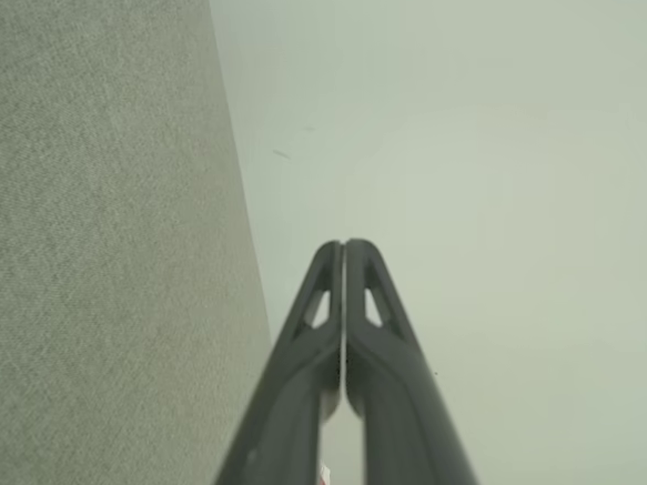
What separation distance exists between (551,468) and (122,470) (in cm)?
79.9

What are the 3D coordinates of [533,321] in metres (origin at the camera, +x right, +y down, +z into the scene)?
(0.292, 0.110, 0.744)

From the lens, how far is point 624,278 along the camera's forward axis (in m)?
0.693

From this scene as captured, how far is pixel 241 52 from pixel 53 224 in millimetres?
406

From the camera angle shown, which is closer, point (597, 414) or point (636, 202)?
point (636, 202)

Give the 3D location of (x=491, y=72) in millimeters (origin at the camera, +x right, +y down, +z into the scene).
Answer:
(177, -180, 565)

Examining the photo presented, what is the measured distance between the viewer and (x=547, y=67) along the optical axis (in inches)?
21.99

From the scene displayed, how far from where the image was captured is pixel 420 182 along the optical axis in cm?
64.3

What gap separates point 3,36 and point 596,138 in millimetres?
594

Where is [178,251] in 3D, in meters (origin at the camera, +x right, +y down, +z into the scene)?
(-0.089, 0.005, 0.332)

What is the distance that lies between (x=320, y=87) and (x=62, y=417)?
449 mm

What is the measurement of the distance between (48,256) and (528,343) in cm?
70.3

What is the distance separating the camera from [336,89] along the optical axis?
22.95 inches

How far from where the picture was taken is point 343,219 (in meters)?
0.677

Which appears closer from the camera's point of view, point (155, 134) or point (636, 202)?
point (155, 134)

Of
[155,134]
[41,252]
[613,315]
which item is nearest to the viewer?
[41,252]

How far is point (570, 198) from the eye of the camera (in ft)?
2.107

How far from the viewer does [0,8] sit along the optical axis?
17.6 centimetres

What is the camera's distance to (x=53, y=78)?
0.206 meters

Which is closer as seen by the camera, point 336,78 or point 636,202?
point 336,78

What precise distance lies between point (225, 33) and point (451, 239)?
362 millimetres

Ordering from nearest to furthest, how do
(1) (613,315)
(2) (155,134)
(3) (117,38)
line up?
(3) (117,38)
(2) (155,134)
(1) (613,315)

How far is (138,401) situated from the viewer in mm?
281
